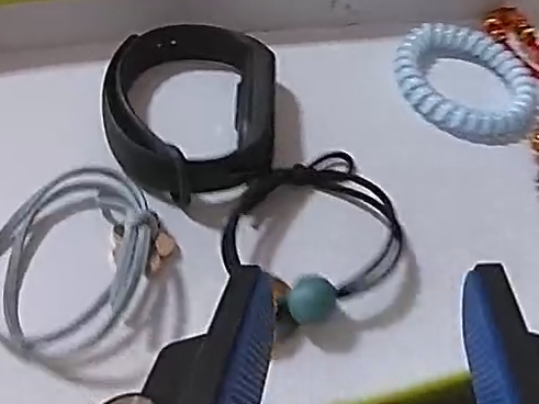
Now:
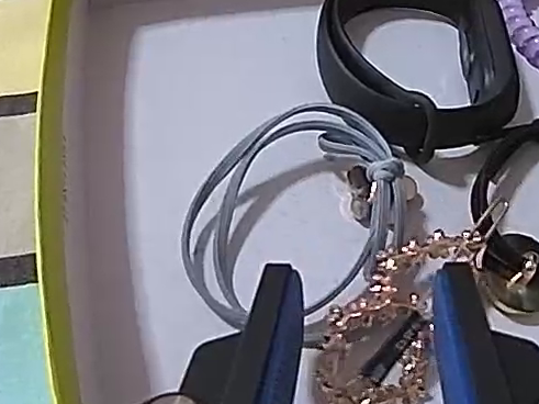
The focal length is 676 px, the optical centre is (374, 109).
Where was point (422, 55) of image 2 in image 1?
[204, 104]
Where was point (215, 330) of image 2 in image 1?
[0, 355]
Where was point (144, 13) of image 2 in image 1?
out of view
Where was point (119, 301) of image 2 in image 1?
out of view
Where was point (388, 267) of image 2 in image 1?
[133, 303]
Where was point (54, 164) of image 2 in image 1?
out of view
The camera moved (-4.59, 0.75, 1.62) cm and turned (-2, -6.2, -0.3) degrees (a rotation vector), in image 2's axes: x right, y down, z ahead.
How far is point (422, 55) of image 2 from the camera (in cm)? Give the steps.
In image 1: (204, 104)
Lens distortion: small
Corrected for the turn = (204, 104) rotated by (2, 6.2, 0.3) degrees = (280, 80)
Shift in x = 280 − 422 = -142 px
Pixels from centre = 280 − 374 = -94 px
Depth = (focal length × move right − pixels from centre × move ahead) ÷ shift = (676 × (-4.59) − (-94) × 1.62) ÷ (-142) = (-3102.84 − (-152.28)) ÷ (-142) = -2950.56 ÷ (-142) = 20.8 cm
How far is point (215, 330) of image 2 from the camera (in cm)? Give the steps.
In image 1: (0, 355)
Lens distortion: too large to triangulate
Estimated depth ≈ 13.7 cm
